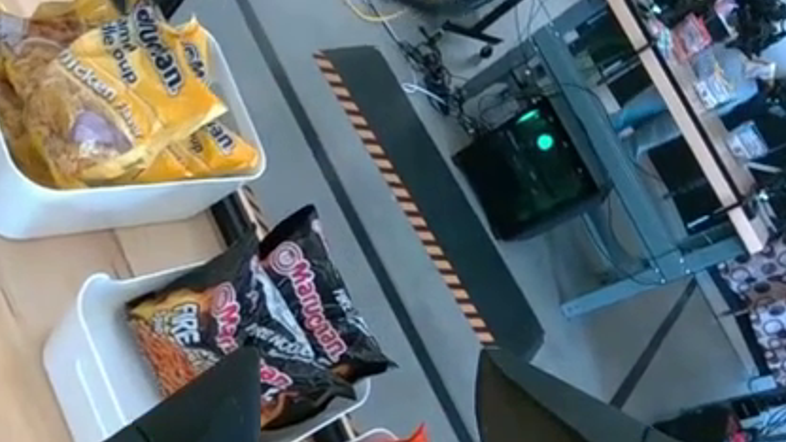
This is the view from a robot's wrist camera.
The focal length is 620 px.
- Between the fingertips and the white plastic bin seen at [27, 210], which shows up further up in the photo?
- The white plastic bin seen at [27, 210] is further up in the photo.
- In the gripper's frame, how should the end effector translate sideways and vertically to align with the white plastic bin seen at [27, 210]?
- The in-plane displacement from the gripper axis to the white plastic bin seen at [27, 210] amounts to 7.3 inches left and 1.6 inches down.
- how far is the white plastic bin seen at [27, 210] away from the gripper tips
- The white plastic bin seen at [27, 210] is 12.6 inches away.
